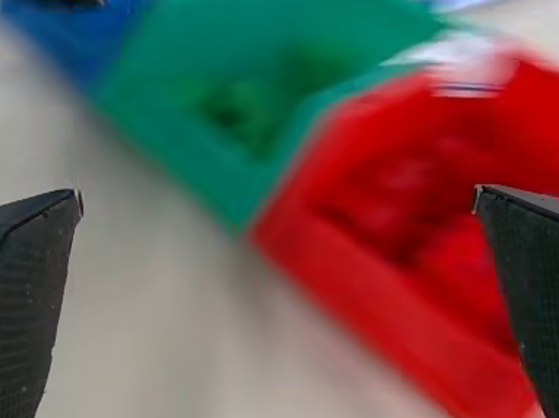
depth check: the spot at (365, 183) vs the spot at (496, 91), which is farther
The spot at (496, 91).
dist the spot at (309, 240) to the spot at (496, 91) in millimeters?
About 141 mm.
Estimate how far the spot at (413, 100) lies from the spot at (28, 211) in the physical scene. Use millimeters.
About 212 mm.
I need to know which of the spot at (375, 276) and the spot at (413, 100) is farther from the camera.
The spot at (413, 100).
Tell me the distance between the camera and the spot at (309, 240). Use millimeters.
About 231 mm.
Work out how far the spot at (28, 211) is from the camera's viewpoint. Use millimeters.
About 80 mm.
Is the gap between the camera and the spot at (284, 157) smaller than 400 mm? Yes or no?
Yes.
